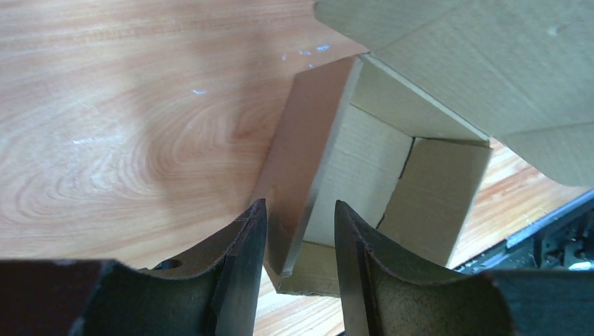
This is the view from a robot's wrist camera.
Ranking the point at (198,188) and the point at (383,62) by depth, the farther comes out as the point at (198,188).
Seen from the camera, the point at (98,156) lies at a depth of 0.145 m.
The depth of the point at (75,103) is 0.137 m.
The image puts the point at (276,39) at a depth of 0.172 m.
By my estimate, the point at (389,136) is 0.213 m from the camera.
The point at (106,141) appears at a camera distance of 0.145 m.
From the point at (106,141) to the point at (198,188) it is 0.050 m.
